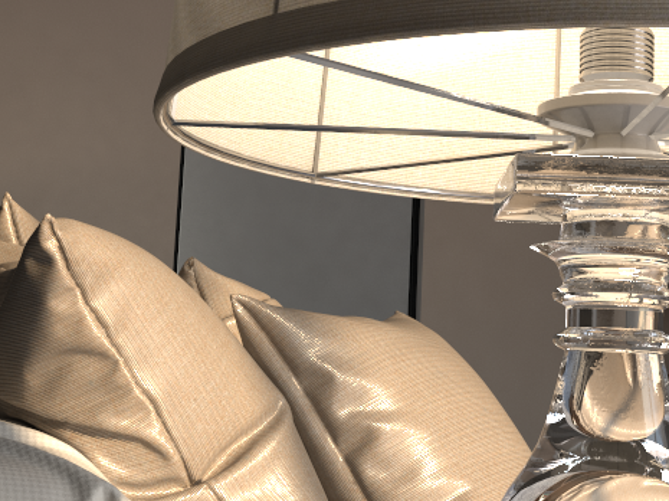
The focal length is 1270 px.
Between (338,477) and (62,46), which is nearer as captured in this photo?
(338,477)

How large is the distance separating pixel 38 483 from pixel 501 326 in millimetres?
3954

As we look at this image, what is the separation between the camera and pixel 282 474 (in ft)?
4.91

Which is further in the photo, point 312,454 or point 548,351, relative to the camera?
point 548,351

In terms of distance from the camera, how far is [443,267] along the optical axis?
16.3 feet

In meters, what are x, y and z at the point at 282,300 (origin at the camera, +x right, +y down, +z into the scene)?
(-0.20, 0.18, 4.77)

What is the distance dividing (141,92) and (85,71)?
215 millimetres

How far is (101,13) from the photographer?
4508 mm

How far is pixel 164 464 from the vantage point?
56.4 inches

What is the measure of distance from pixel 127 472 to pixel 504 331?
12.3 feet

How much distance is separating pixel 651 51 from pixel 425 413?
102cm

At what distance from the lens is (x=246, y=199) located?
4735 mm

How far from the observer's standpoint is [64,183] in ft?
14.5

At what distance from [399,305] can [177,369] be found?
3540 millimetres

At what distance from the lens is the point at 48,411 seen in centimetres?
142

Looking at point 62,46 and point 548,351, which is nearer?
point 62,46

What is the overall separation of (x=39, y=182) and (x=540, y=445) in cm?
394

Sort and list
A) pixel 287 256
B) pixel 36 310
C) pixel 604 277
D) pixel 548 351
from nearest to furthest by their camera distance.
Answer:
1. pixel 604 277
2. pixel 36 310
3. pixel 287 256
4. pixel 548 351

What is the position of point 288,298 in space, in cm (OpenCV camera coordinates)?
(-17, 18, 477)

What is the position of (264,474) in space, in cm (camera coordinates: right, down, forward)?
(-8, 26, 148)

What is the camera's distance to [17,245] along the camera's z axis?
187 centimetres

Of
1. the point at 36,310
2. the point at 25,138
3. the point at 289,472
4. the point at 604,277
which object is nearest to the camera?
the point at 604,277

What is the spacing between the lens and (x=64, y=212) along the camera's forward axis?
4.41 meters
